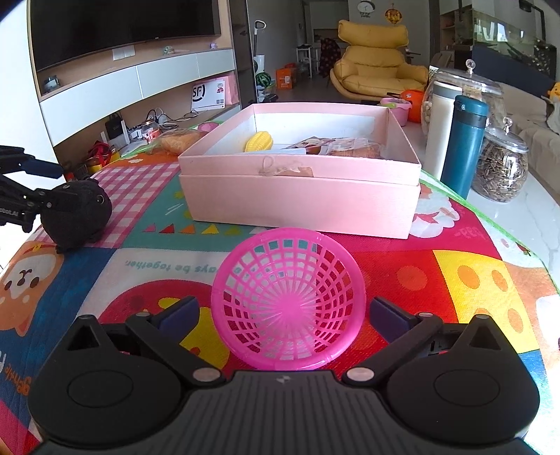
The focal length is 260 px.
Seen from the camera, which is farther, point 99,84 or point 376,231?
point 99,84

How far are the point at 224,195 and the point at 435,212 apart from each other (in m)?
0.201

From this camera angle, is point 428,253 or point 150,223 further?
point 150,223

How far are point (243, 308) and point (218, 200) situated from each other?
4.84 inches

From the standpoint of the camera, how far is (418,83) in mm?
1425

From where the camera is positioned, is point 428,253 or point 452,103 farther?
point 452,103

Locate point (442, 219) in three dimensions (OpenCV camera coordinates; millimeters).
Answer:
(152, -15, 218)

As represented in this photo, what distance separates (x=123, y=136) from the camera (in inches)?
50.27

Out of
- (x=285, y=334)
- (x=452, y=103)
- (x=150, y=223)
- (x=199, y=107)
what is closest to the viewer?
(x=285, y=334)

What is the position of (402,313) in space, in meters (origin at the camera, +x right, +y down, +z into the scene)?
(0.047, 0.031, 0.093)

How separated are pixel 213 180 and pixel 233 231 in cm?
4.9

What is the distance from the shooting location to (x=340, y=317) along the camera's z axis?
119mm

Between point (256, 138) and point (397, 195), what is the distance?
0.214 meters

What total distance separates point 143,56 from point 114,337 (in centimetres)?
170.4

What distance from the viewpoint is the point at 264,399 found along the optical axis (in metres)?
0.048

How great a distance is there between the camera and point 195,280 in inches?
7.37

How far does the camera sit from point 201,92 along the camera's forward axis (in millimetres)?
1828

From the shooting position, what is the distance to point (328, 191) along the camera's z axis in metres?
0.191

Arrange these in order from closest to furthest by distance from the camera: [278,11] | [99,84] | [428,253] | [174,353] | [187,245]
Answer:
[174,353] < [428,253] < [187,245] < [99,84] < [278,11]

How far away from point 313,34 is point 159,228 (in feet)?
20.306

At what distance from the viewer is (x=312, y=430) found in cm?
3.8

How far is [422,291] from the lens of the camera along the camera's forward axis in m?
0.160

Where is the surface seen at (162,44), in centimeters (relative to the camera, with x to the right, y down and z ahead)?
(-77.8, -122.5, 120.3)
